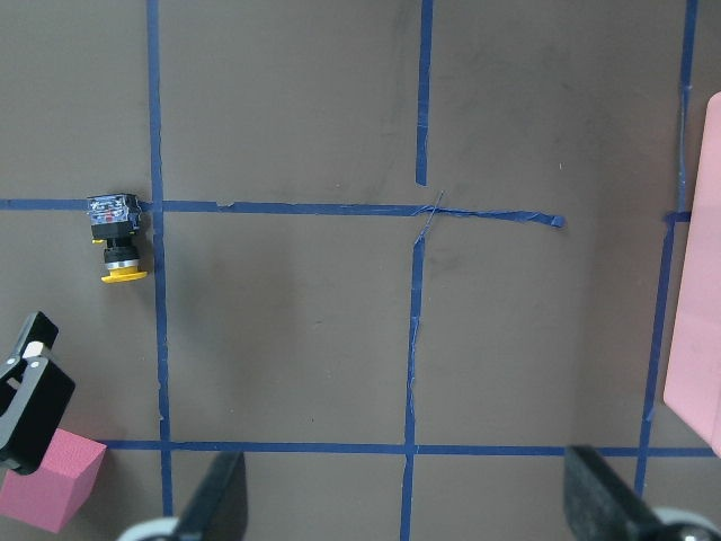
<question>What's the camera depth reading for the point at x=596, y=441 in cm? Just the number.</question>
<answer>52.3</answer>
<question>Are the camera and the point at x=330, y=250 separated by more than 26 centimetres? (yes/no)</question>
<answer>yes</answer>
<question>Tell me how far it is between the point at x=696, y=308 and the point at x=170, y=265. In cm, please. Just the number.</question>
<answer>48.3</answer>
